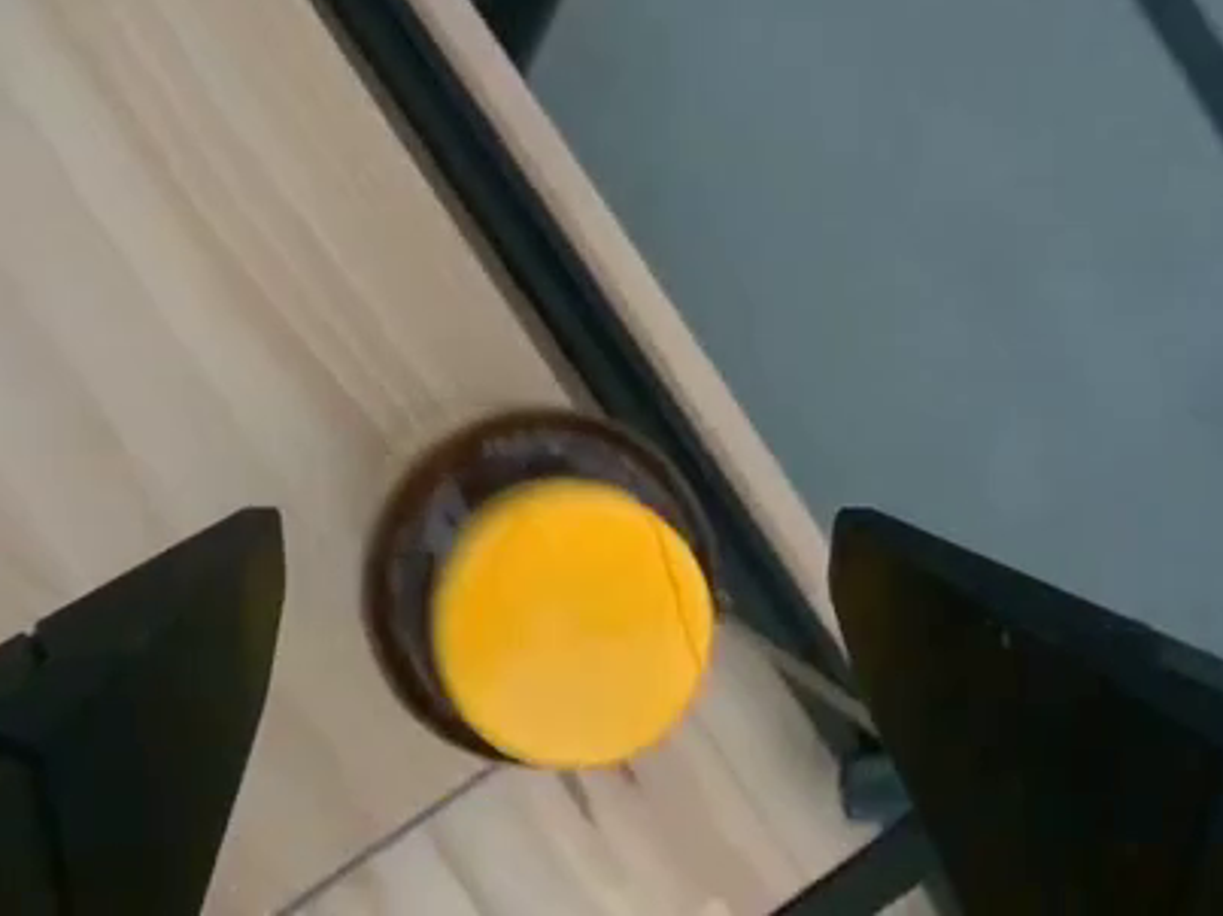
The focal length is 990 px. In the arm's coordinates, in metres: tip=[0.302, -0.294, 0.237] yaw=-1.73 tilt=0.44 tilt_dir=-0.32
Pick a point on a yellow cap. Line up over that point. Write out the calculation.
Yellow cap: pixel (575, 599)
Going straight down, the gripper lands at: (514, 512)
Gap right in the picture: about 0.009 m
Gap up in the picture: about -0.015 m
Picture right, in the arm's axes = (cos(yaw), sin(yaw)) = (cos(-1.73), sin(-1.73)) = (-0.159, -0.987)
Picture up, in the arm's axes = (-sin(yaw), cos(yaw)) = (0.987, -0.159)
Move = gap right * picture right + gap up * picture up = 0.009 * (-0.159, -0.987) + (-0.015) * (0.987, -0.159) = (-0.016, -0.006) m
New position = tip + move = (0.302, -0.294) + (-0.016, -0.006) = (0.286, -0.300) m
Length of the move = sqrt((-0.016)^2 + (-0.006)^2) = 0.017 m
Lined up before moving (within 0.02 m)? 0.017 < 0.02, so yes
